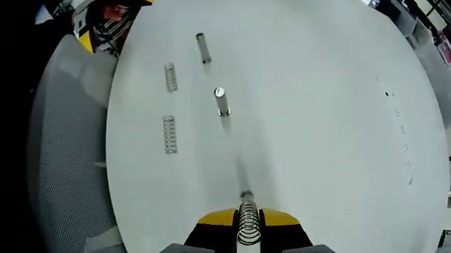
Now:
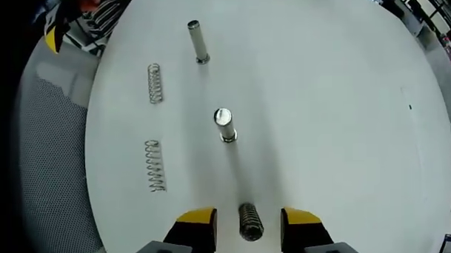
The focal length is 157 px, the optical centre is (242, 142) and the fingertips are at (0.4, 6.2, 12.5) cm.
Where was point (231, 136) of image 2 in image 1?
[226, 111]
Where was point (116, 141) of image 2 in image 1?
[137, 119]
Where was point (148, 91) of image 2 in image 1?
[165, 82]
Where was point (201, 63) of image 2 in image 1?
[205, 63]
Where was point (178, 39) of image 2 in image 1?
[187, 44]
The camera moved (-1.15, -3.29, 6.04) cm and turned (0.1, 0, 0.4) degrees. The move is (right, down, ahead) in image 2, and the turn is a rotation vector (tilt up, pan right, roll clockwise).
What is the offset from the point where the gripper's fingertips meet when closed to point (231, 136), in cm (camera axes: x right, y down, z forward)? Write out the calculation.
Same point in image 1: (226, 111)
Lens distortion: small
Corrected for the turn = (226, 111) rotated by (-0.1, 0, -0.4) degrees = (226, 111)
Disparity in y = 111 - 136 = -25 px
Pixels from centre = 111 - 142 = -31 px
Depth = (focal length * move down - pixels from centre * move ahead) / disparity = (157 * (-3.29) - (-31) * 6.04) / (-25) = (-516.53 - (-187.24)) / (-25) = -329.29 / (-25) = 13.2 cm
Right of the camera = (x - centre x) * depth / focal length = (231 - 242) * 13.2 / 157 = -0.9 cm
Down from the camera = (y - centre y) * depth / focal length = (136 - 142) * 13.2 / 157 = -0.5 cm
From the fingertips = (right, down, depth) - fingertips = (-0.9, -0.5, 13.2) - (0.4, 6.2, 12.5) = (-1.3, -6.7, 0.7) cm
Between the fingers? no
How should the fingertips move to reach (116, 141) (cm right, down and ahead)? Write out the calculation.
Same point in image 1: (137, 119)
Lens distortion: too large to triangulate
Estimated depth: about 14.8 cm
Right of the camera: about -15.6 cm
Down from the camera: about 0.0 cm
From the fingertips = (right, down, depth) - fingertips = (-15.6, 0.0, 14.8) - (0.4, 6.2, 12.5) = (-16.0, -6.2, 2.3) cm
Between the fingers? no
